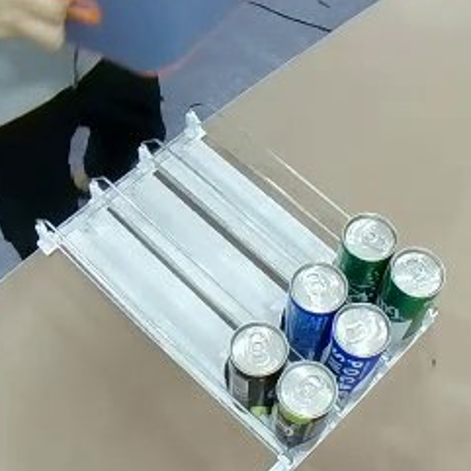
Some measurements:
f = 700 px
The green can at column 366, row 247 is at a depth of 637 mm.
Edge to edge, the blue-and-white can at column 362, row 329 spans 45 mm.
